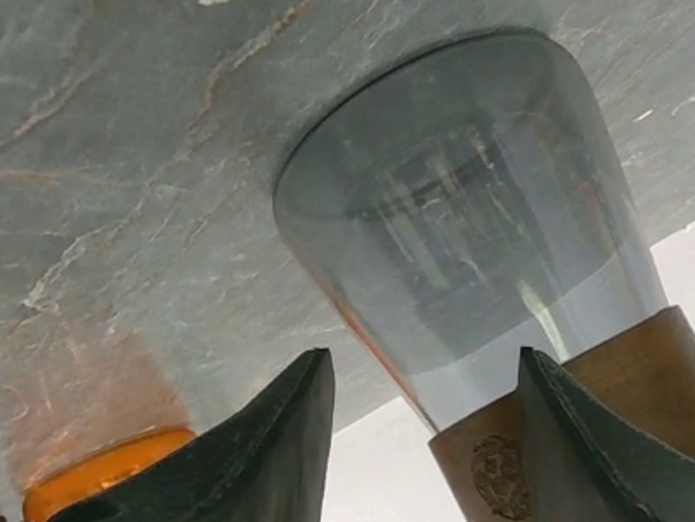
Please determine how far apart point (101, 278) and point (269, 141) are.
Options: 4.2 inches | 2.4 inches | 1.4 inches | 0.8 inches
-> 2.4 inches
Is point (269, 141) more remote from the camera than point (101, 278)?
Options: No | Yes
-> No
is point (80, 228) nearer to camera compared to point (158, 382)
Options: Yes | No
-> Yes
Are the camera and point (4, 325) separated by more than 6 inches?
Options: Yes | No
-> Yes
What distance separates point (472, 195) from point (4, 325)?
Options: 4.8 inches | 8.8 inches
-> 4.8 inches
